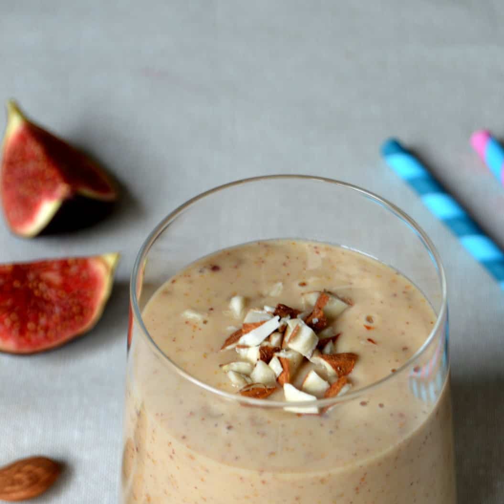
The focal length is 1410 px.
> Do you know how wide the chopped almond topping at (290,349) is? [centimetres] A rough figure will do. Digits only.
3
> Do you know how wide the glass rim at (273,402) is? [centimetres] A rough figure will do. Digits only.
7
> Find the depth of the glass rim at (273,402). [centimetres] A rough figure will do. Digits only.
30
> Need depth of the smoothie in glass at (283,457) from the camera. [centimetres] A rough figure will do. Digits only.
32
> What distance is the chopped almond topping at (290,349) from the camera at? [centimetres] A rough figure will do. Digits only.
33
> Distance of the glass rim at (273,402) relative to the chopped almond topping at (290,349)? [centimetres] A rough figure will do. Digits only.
3
